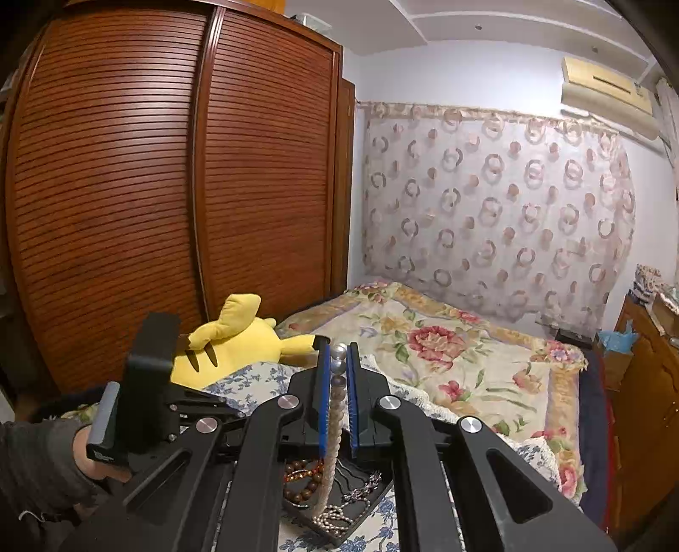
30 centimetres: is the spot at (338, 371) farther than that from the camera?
no

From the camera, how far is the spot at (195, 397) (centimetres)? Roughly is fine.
20 centimetres

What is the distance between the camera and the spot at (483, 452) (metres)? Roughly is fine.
0.05 metres

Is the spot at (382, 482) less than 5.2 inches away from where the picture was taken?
no

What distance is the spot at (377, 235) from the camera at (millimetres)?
2258 millimetres

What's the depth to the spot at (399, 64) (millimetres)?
1625 millimetres

